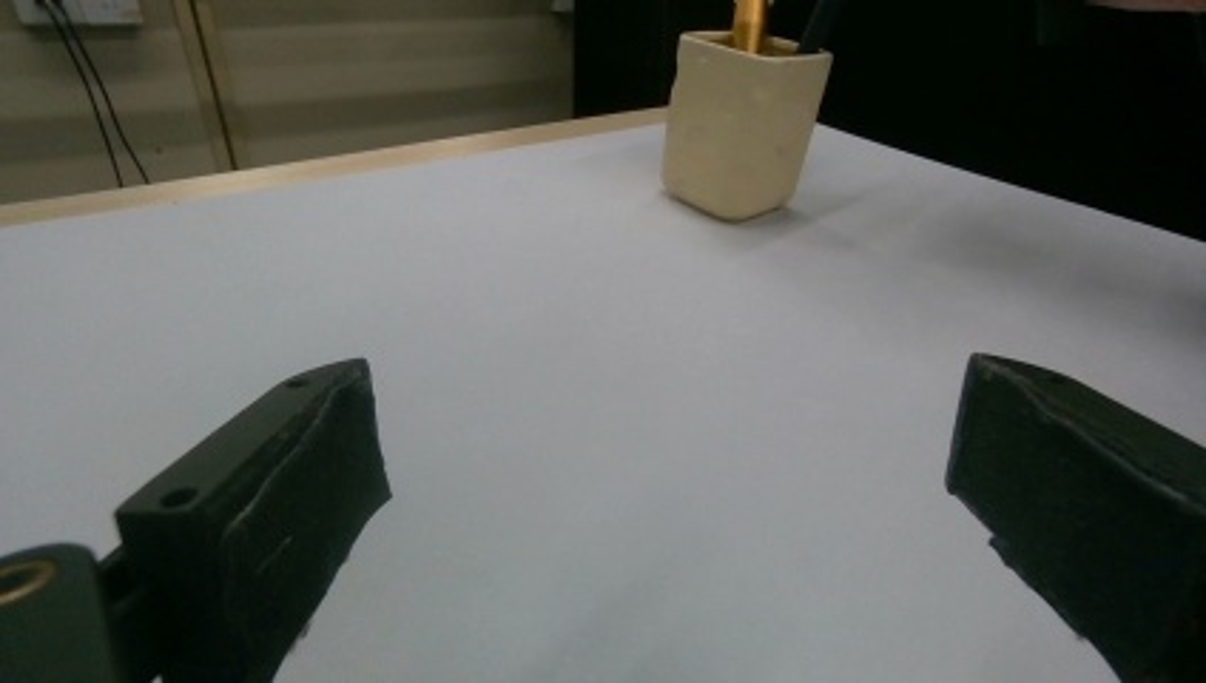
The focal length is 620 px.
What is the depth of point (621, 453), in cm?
24.0
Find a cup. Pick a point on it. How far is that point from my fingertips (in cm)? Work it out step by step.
Where the fingertips would meet: pixel (656, 382), depth ≈ 11.4 cm
Cup: pixel (743, 123), depth ≈ 38.8 cm
Forward = object depth - fingertip depth = 38.8 - 11.4 = 27.4 cm
Right of the fingertips ≈ 7.9 cm
Down from the fingertips ≈ -14.5 cm
Total distance = √(forward² + right² + down²) = √(27.4² + 7.9² + (-14.5)²) = 32.0 cm
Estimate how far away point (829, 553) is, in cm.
21.0
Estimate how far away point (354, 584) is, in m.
0.185
